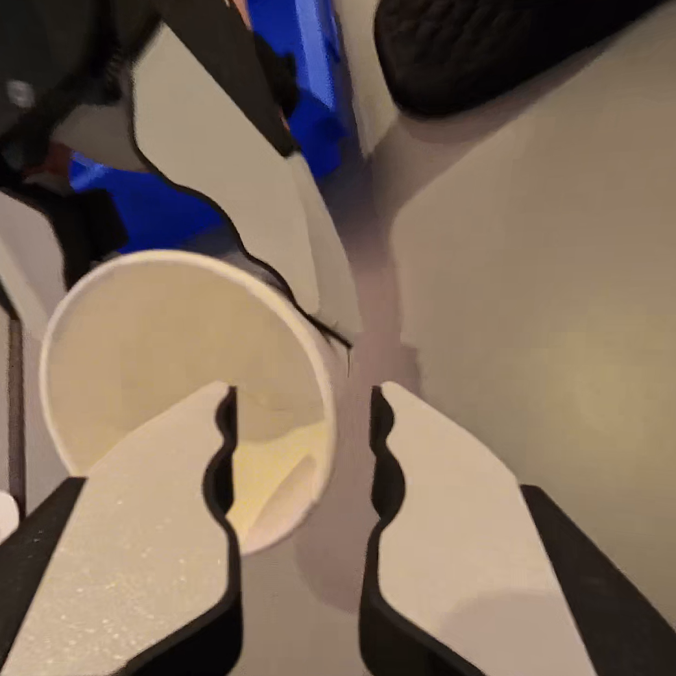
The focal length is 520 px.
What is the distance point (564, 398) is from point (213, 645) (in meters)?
0.253

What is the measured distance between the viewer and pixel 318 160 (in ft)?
1.228

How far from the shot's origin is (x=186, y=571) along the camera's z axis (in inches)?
2.74

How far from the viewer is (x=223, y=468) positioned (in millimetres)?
96

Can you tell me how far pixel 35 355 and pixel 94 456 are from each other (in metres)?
0.382

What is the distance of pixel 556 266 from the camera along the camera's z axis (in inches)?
11.98

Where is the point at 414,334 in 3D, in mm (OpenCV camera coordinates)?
(45, 2, 325)

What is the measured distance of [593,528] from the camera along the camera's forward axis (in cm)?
25.1

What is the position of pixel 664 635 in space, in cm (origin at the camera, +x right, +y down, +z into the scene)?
(4.3, 4.0, 6.6)

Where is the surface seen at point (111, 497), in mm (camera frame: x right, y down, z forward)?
(-39, 28, 83)

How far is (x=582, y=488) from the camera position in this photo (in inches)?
10.23

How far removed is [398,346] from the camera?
1.073ft

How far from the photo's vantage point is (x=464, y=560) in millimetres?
75

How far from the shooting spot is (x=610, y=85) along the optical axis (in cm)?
32.7
